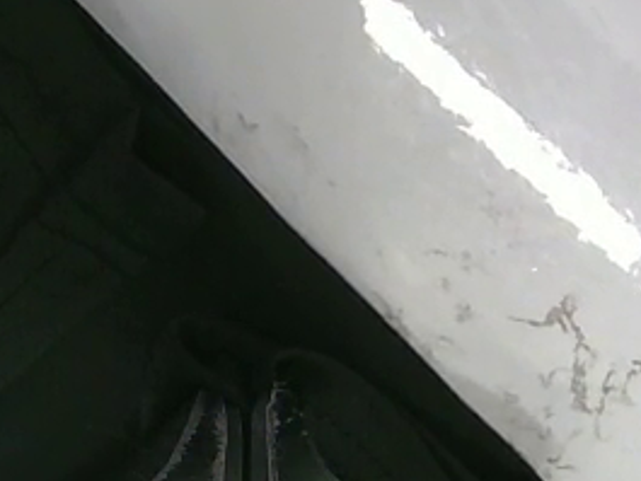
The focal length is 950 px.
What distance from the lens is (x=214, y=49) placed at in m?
0.144

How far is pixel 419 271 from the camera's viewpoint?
160mm

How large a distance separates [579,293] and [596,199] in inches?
0.66

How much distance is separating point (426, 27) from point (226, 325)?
0.058m

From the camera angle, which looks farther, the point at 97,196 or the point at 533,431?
the point at 533,431

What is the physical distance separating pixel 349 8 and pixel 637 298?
7.0cm

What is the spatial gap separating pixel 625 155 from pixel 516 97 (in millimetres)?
21

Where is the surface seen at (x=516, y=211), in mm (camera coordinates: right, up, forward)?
(32, 5, 158)

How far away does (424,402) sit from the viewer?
6.60 inches

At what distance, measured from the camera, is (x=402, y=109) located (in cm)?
15.0

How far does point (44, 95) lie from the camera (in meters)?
0.143

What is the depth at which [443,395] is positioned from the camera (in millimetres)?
168

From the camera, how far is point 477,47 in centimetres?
14.7

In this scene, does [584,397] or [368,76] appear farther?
[584,397]

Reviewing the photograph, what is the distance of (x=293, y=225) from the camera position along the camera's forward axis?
6.11 inches

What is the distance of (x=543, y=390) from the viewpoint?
0.170m

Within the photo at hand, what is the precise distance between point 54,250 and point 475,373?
7.6cm

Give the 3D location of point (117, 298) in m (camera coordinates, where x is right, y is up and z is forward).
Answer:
(-0.034, -0.010, 0.157)

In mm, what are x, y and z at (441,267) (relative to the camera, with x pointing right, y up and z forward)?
(20, -5, 160)
